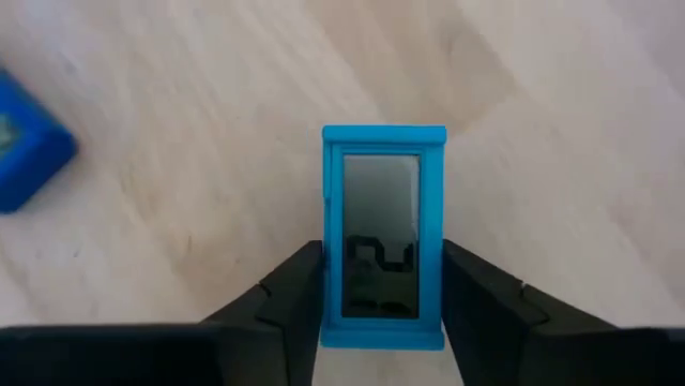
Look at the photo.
1. If an object sitting exactly at the photo's centre swapped places with the blue block @ (x=36, y=143), which way would that object move, right or left?
left
2. Pushing the blue block @ (x=36, y=143) in a straight line until it touches the blue clock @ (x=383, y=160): which way does the blue block @ (x=36, y=143) travel in the camera's view, right or left?
right
